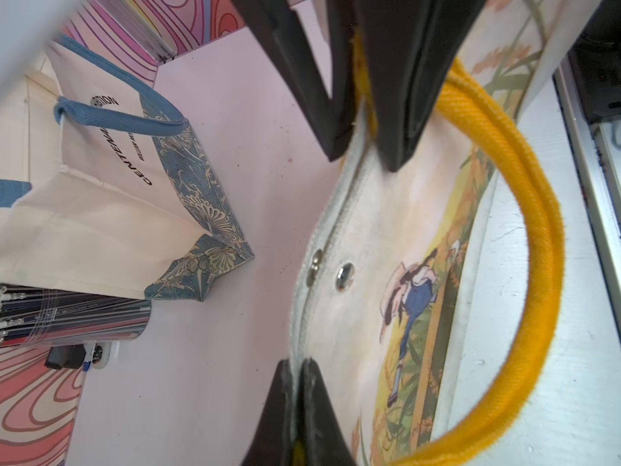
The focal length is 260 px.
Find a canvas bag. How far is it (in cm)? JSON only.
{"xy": [98, 199], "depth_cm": 21.1}
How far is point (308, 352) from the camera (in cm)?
9.3
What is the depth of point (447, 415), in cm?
25.0
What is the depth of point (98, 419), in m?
0.425
